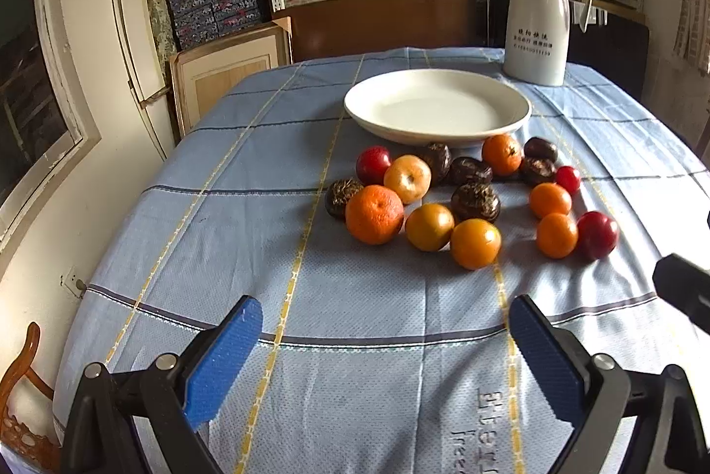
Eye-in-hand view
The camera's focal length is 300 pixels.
Which has the larger distance to the camera, the red apple @ (599, 231) or the white jug @ (537, 27)? the white jug
What is the depth value of the white plate @ (414, 105)? 43.3cm
Estimate the real-world distance between the white jug @ (537, 27) and the red apple @ (599, 231). 47.1cm
How far is the large orange @ (374, 211) from where the picture was taken? 22.4cm
How wide do my fingers need to spread to hold the large orange @ (374, 211)? 4.7cm
